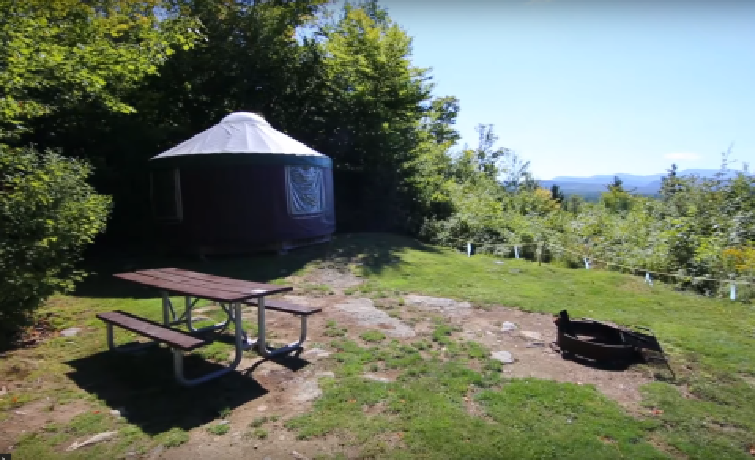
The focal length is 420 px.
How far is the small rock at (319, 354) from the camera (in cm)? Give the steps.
Endpoints: (304, 353), (331, 353)
Actual span: about 22.0 cm
Span in the image = 331 - 304 = 27 px
Depth = focal length * actual span / span in the image = 420 * 22.0 / 27 = 342.2 cm
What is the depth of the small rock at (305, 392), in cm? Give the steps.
Endpoints: (295, 391), (321, 391)
Actual span: about 17.1 cm
Span in the image = 321 - 295 = 26 px
Depth = focal length * actual span / span in the image = 420 * 17.1 / 26 = 276.2 cm
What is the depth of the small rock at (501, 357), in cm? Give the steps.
Endpoints: (491, 357), (513, 357)
Actual span: about 18.2 cm
Span in the image = 513 - 491 = 22 px
Depth = focal length * actual span / span in the image = 420 * 18.2 / 22 = 347.5 cm
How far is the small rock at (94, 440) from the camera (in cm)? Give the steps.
Endpoints: (67, 448), (117, 431)
Actual span: about 27.9 cm
Span in the image = sqrt((117 - 67)^2 + (448 - 431)^2) = 53 px
Depth = focal length * actual span / span in the image = 420 * 27.9 / 53 = 221.1 cm
